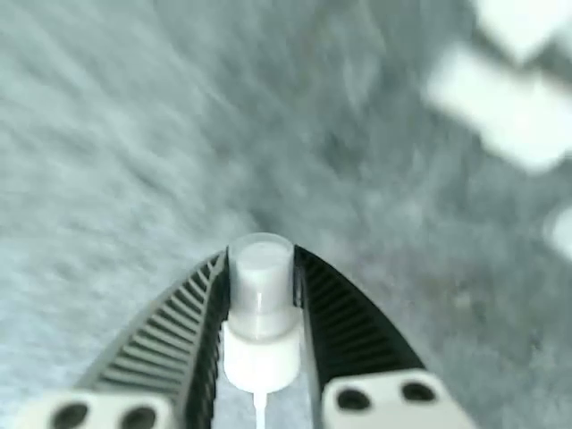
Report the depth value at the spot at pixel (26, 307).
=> About 167 mm.
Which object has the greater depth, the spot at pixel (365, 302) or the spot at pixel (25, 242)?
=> The spot at pixel (25, 242).
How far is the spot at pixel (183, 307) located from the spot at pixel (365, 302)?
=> About 46 mm.
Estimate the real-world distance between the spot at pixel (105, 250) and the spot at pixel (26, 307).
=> About 48 mm.
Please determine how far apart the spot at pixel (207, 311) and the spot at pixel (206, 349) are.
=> About 11 mm.
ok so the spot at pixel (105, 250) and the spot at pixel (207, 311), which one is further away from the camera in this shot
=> The spot at pixel (105, 250).
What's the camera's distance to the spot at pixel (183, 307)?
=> About 103 mm.
